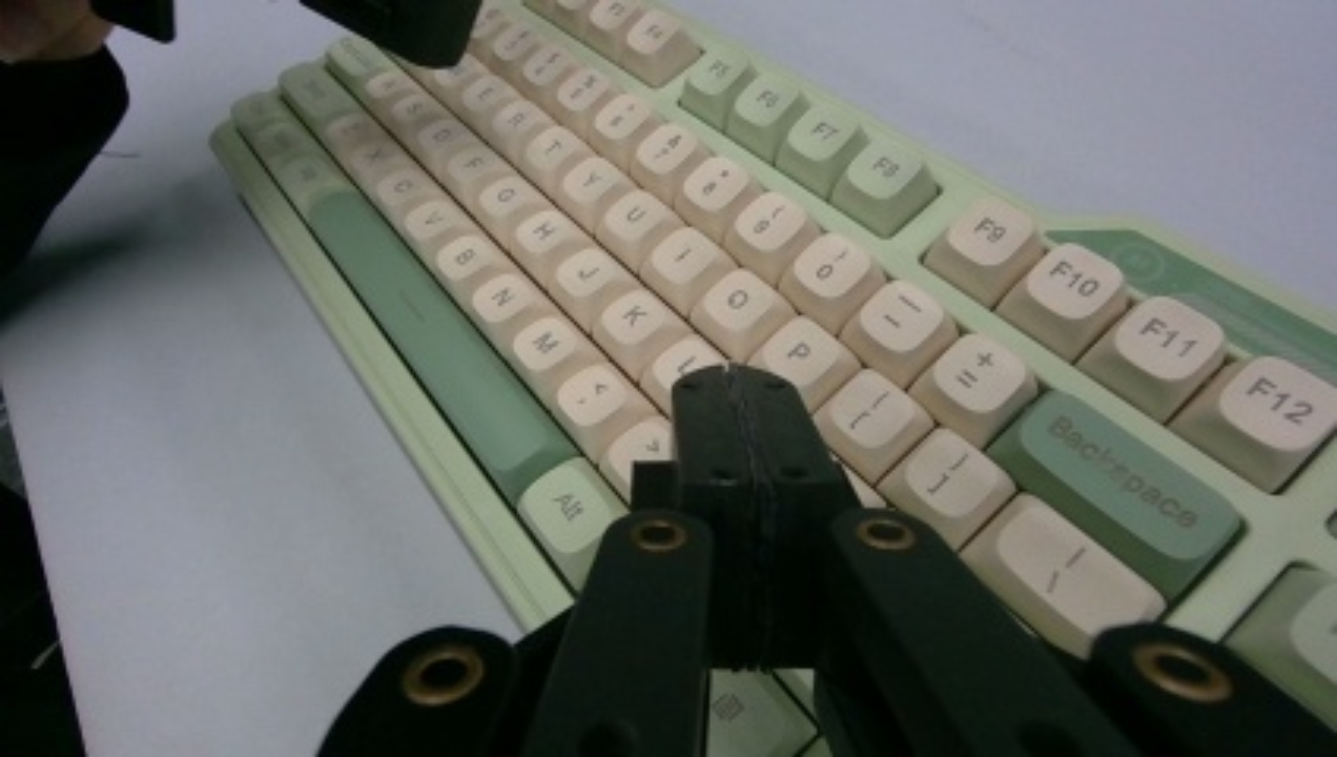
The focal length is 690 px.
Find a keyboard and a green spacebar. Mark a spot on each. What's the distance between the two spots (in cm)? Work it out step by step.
Keyboard: pixel (591, 212), depth: about 17.6 cm
Green spacebar: pixel (518, 443), depth: about 14.6 cm
Offset in the image plane: about 5.7 cm
Depth offset = 17.6 - 14.6 = 3.0 cm
Total distance = sqrt(offset in the image plane^2 + depth offset^2) = sqrt(5.7^2 + 3.0^2) = 6.4 cm
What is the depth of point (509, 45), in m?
0.215
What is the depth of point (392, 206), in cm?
19.0
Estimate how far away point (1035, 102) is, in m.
0.212
